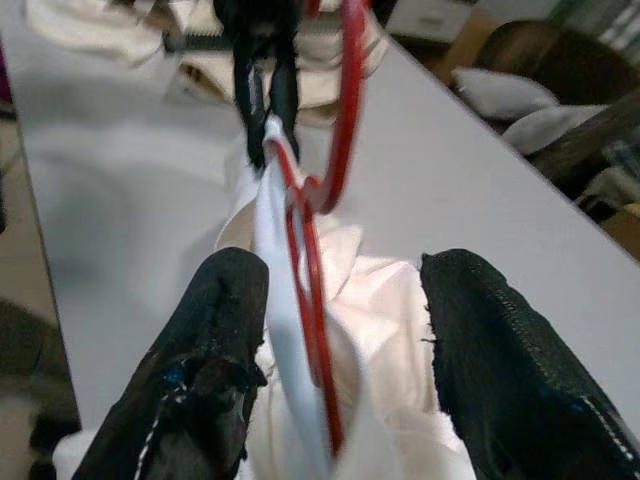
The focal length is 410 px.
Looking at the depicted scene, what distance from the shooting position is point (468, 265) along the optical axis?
85mm

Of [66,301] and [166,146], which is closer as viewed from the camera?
[66,301]

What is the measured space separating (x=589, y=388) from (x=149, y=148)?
432 mm

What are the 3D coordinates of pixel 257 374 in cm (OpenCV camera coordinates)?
(-1.1, 2.4, 7.2)

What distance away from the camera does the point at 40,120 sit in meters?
0.39

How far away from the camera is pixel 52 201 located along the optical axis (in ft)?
1.08

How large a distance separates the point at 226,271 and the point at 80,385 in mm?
228

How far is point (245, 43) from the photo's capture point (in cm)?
24.5

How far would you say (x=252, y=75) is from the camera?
0.24 m

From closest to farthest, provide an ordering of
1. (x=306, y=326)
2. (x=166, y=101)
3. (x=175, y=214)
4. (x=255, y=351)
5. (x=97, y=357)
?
(x=255, y=351) → (x=306, y=326) → (x=97, y=357) → (x=175, y=214) → (x=166, y=101)

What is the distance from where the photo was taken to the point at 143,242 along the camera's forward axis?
0.33m

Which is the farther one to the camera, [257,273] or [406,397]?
[406,397]

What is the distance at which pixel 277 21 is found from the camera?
240mm

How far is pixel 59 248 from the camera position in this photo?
0.30m

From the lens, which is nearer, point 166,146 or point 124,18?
point 166,146

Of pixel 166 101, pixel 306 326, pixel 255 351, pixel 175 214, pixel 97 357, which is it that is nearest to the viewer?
pixel 255 351

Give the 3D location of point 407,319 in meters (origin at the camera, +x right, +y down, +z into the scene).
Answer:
(0.071, 0.065, 0.319)

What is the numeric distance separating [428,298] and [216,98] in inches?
19.13

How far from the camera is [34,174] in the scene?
1.130 ft

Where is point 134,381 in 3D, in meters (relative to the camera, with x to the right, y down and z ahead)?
(-0.028, 0.022, 0.061)

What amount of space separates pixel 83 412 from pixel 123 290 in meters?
0.09

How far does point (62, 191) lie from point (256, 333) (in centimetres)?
34.2

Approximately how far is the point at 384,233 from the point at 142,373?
396mm
